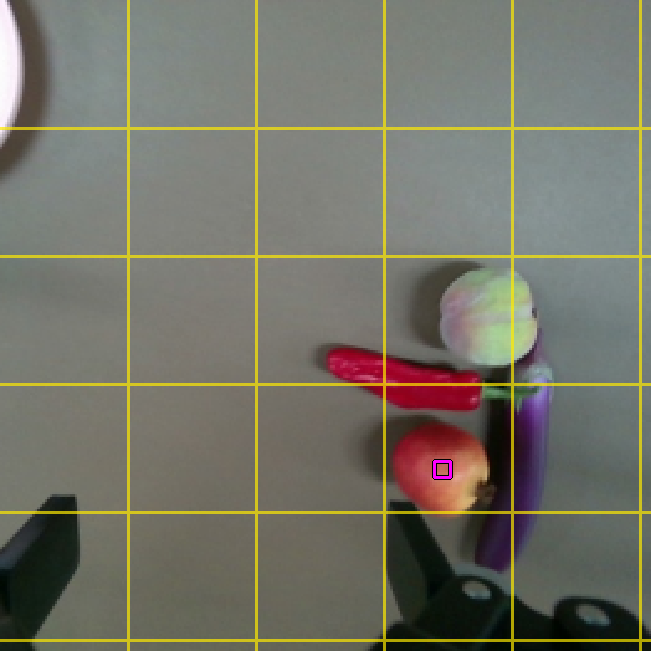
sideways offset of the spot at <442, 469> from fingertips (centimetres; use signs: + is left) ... -15
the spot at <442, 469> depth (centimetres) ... 43
